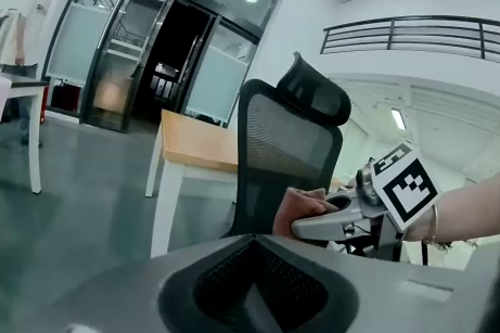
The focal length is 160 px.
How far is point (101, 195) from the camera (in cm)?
96.6
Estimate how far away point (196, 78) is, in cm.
262.8
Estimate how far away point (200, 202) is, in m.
1.506
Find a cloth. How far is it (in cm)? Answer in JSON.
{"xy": [303, 207], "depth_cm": 21.6}
